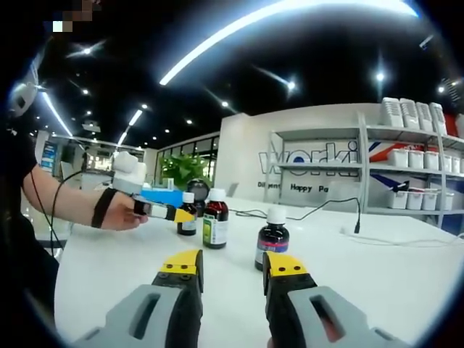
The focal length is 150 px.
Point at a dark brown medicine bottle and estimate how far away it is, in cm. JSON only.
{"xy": [214, 217], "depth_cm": 27.1}
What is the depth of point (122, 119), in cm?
386.4
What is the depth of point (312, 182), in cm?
246.3
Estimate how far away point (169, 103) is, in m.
3.25
